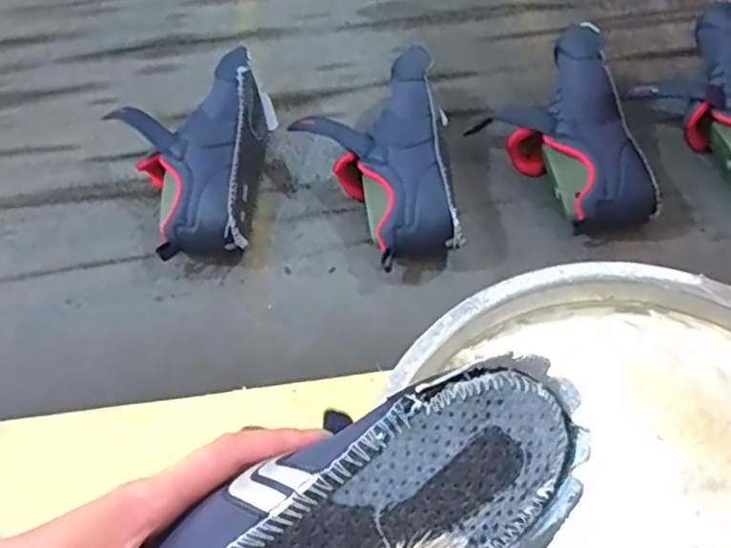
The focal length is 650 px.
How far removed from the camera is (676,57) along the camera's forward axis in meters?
0.784

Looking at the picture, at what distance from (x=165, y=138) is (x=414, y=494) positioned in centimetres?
48.2

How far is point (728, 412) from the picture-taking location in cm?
43.2

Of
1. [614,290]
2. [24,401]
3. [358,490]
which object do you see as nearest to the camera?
[358,490]

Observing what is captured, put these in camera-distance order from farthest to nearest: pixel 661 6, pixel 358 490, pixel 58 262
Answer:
1. pixel 661 6
2. pixel 58 262
3. pixel 358 490

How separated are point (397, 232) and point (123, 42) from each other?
47.3 centimetres

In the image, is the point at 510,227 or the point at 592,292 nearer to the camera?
the point at 592,292

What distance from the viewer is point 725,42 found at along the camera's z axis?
690mm

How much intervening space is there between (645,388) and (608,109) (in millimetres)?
313

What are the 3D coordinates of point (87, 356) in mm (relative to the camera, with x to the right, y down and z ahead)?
(-250, 74, 588)

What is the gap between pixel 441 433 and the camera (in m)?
0.271

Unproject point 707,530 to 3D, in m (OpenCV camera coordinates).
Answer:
(0.206, 0.154, 0.394)

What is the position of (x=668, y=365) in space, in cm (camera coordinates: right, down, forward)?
(20.9, 6.3, 45.1)

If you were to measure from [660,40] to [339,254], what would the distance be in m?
0.484

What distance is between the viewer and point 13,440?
0.500m

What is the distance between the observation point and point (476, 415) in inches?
10.96

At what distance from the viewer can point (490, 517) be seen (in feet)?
0.910

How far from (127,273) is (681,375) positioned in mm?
487

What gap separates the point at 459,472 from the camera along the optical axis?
0.272m

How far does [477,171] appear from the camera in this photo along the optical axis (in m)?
0.684

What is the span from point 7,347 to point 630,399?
52.8 centimetres
